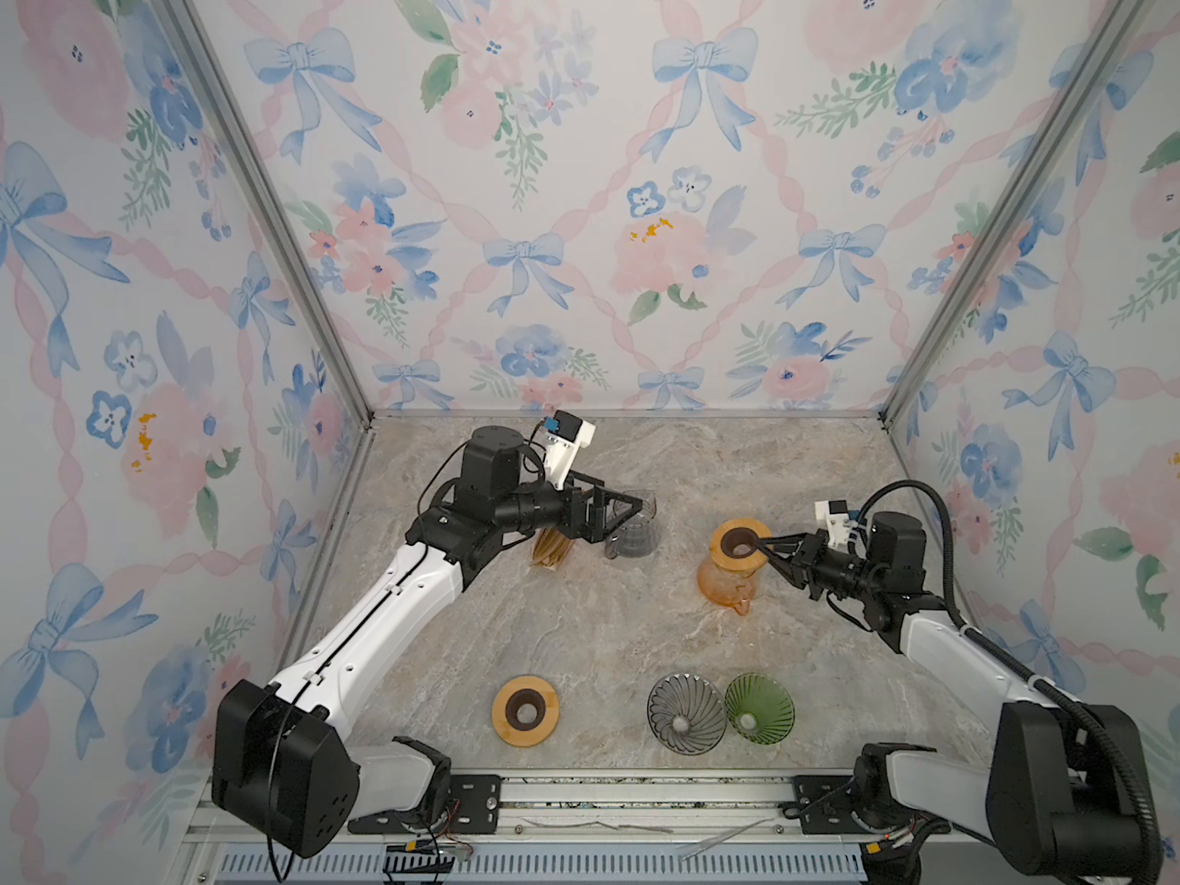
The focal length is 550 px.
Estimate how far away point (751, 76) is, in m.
0.80
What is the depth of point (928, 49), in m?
0.77
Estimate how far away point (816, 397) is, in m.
1.27
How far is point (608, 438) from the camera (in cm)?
121.1
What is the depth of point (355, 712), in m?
0.44
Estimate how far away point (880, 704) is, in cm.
85.1
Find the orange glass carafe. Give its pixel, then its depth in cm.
(723, 591), 97.3 cm
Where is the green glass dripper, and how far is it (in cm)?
(760, 706), 82.6 cm
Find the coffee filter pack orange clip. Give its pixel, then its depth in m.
(550, 549), 0.970 m
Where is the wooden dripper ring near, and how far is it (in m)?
(526, 709), 0.836 m
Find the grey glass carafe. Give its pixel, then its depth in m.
(639, 536), 0.972 m
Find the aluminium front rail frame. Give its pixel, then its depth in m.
(532, 807), 0.768 m
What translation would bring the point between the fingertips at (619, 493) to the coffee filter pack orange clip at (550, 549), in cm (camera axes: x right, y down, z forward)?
-11.2, 10.7, 22.9
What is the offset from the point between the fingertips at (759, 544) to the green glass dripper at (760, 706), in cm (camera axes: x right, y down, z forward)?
-0.7, 23.9, -3.0
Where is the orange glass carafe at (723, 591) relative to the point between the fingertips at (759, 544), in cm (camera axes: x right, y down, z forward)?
-2.9, 9.8, 11.7
